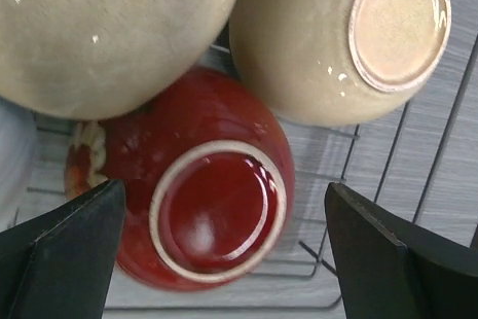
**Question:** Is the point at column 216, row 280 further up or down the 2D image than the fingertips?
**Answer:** down

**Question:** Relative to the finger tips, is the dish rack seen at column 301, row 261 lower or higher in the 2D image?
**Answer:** lower

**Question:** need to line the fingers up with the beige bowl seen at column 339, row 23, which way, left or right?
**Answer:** right

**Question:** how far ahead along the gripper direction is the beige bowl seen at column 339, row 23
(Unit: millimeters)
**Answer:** about 63 mm

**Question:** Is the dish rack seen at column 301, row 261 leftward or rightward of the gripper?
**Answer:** right

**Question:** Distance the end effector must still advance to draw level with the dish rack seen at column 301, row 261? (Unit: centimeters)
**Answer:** about 4.5 cm

